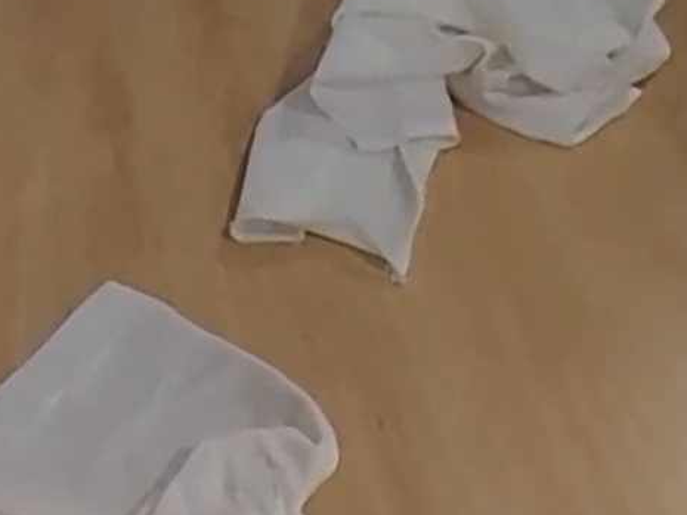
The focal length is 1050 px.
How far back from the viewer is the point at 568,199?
628 millimetres

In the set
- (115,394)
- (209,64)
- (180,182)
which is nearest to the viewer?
(115,394)

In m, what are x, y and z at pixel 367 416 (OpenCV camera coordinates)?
(0.011, 0.077, 0.508)

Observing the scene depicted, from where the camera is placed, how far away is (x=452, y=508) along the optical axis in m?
0.48

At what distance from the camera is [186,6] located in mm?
732

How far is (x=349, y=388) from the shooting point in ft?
1.69

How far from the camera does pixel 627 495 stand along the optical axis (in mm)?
487

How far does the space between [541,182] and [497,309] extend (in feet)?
0.37

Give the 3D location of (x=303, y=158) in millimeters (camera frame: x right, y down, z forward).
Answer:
(-23, -57, 604)

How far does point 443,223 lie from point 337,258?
0.218ft

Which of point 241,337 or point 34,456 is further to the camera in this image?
point 241,337

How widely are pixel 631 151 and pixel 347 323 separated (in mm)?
238

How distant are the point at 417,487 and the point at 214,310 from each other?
138 millimetres

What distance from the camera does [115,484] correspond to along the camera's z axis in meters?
0.47

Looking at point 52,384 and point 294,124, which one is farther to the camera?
point 294,124

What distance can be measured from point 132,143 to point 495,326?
24.1cm

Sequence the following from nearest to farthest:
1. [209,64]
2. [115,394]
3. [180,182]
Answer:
[115,394]
[180,182]
[209,64]

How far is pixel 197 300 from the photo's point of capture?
54.7cm

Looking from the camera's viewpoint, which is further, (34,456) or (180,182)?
(180,182)

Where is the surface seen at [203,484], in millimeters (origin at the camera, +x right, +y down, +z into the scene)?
(-59, 96, 449)

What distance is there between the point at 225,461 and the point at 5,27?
0.40 metres

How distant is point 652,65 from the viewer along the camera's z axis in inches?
26.24

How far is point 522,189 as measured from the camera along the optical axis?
2.065ft
